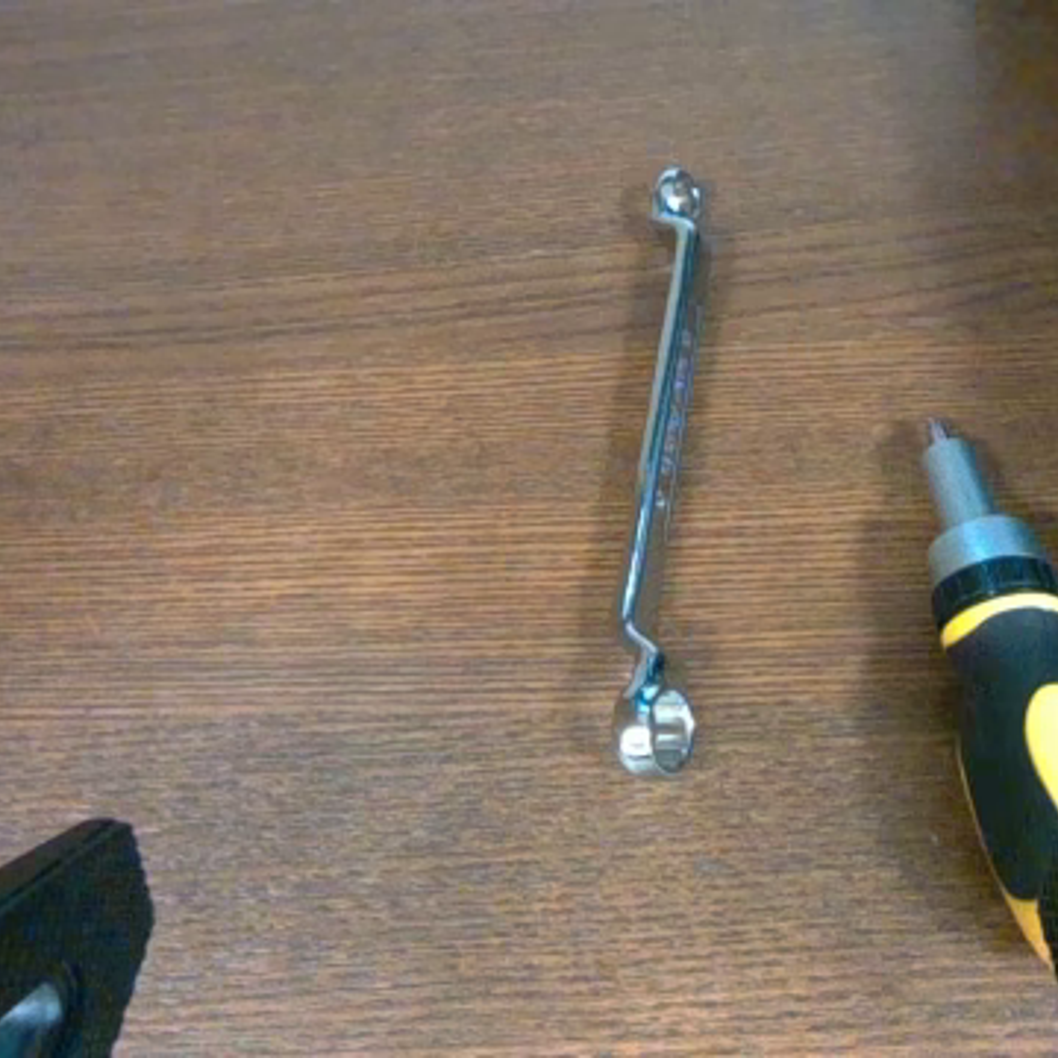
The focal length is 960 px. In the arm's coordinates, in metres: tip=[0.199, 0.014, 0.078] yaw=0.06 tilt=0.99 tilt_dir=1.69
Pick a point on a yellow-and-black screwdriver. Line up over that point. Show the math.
Yellow-and-black screwdriver: at (1053, 762)
Where the gripper would land: (636, 970)
Offset right in the image ~ 0.072 m
Offset up in the image ~ 0.029 m
Image right, in the arm's axes = (cos(yaw), sin(yaw)) = (cos(0.06), sin(0.06)) = (0.998, 0.060)
Image up, in the arm's axes = (-sin(yaw), cos(yaw)) = (-0.060, 0.998)
Move = offset right * image right + offset up * image up = 0.072 * (0.998, 0.060) + 0.029 * (-0.060, 0.998) = (0.070, 0.033) m
Goal = tip + move = (0.199, 0.014) + (0.070, 0.033) = (0.269, 0.047) m
Distance to move = sqrt(0.070**2 + 0.033**2) = 0.077 m
Lined up to begin with (within 0.02 m)? 0.077 >= 0.02, so no
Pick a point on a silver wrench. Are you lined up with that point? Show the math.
Silver wrench: at (653, 724)
Where the gripper would land: (636, 970)
Offset right in the image ~ 0.005 m
Offset up in the image ~ 0.046 m
Image right, in the arm's axes = (cos(yaw), sin(yaw)) = (cos(0.06), sin(0.06)) = (0.998, 0.060)
Image up, in the arm's axes = (-sin(yaw), cos(yaw)) = (-0.060, 0.998)
Move = offset right * image right + offset up * image up = 0.005 * (0.998, 0.060) + 0.046 * (-0.060, 0.998) = (0.002, 0.046) m
Goal = tip + move = (0.199, 0.014) + (0.002, 0.046) = (0.201, 0.060) m
Distance to move = sqrt(0.002**2 + 0.046**2) = 0.046 m
Lined up (within 0.02 m)? 0.046 >= 0.02, so no
